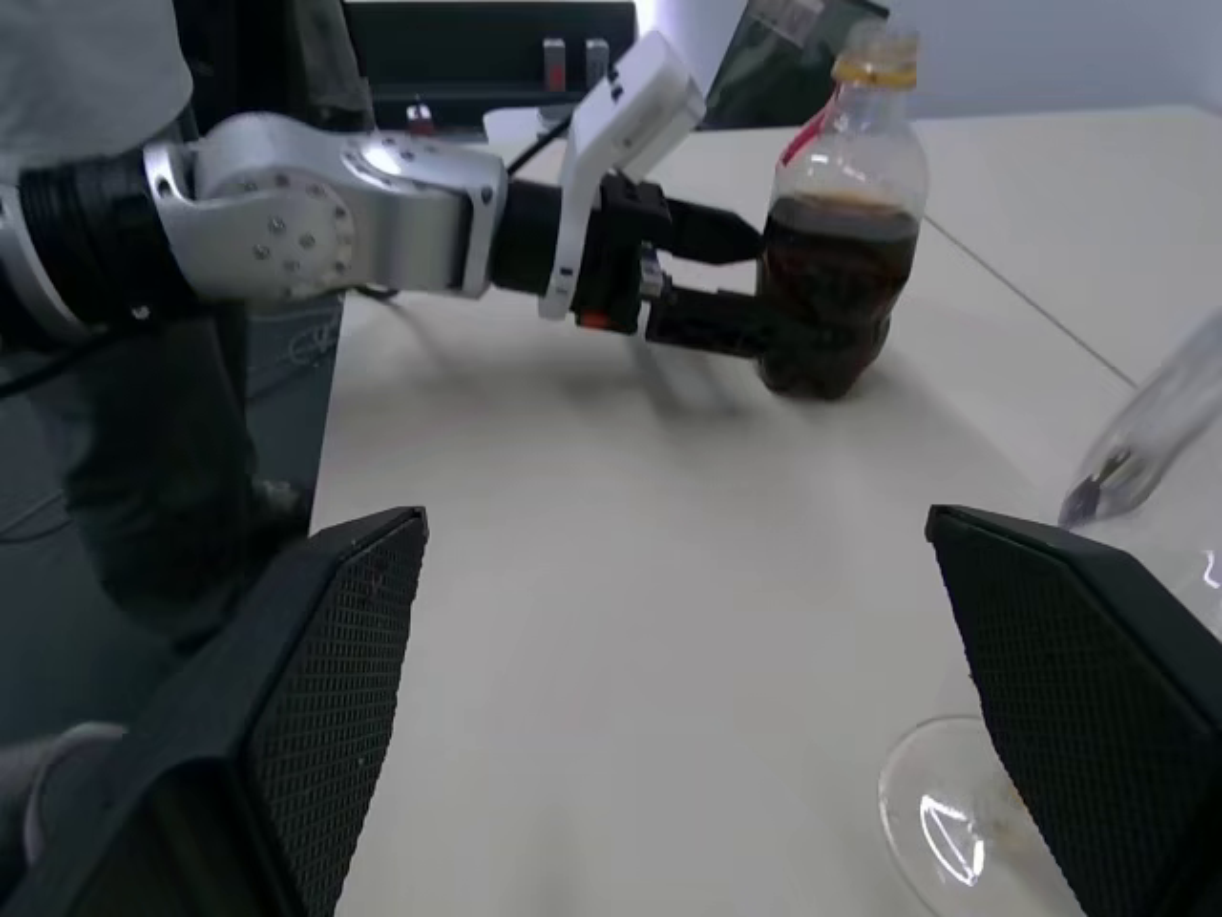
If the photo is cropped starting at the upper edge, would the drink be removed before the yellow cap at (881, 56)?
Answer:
No
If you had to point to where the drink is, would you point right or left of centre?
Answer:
Right
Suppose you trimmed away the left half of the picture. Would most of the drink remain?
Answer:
Yes
